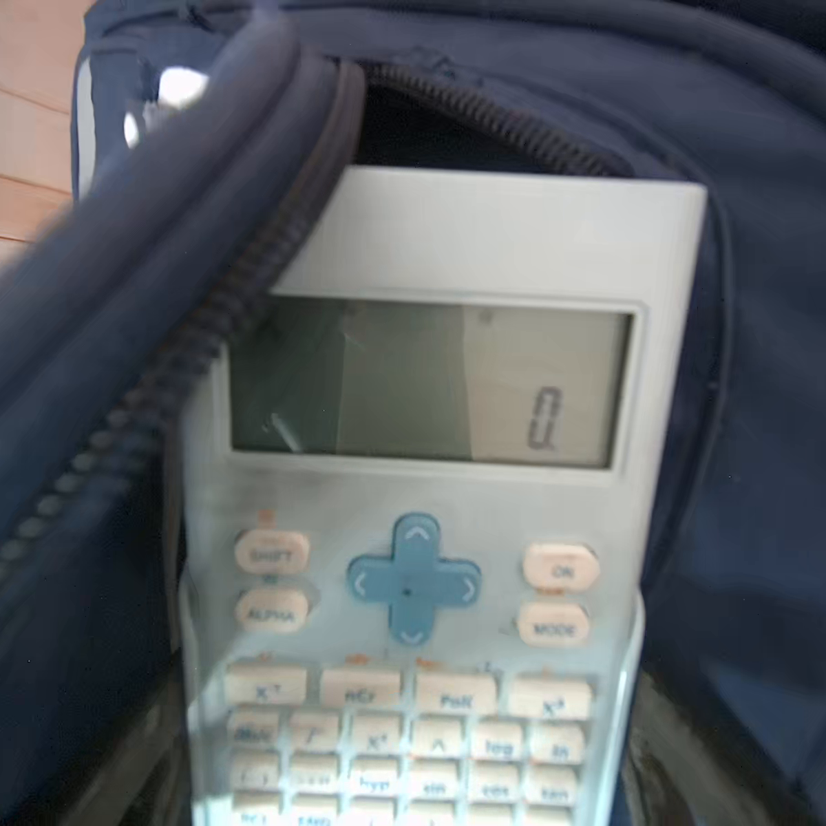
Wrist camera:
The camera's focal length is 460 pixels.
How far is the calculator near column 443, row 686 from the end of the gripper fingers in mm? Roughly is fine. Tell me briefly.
18 millimetres, roughly.
